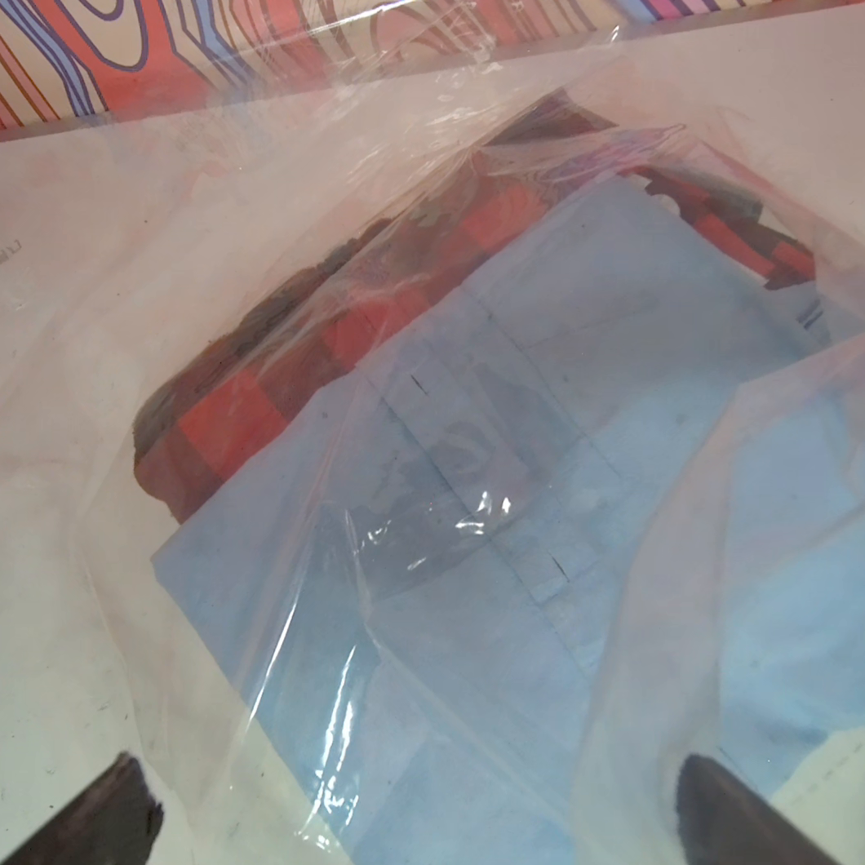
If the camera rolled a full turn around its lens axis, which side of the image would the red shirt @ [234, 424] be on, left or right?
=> left
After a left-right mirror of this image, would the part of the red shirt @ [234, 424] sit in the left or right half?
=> right
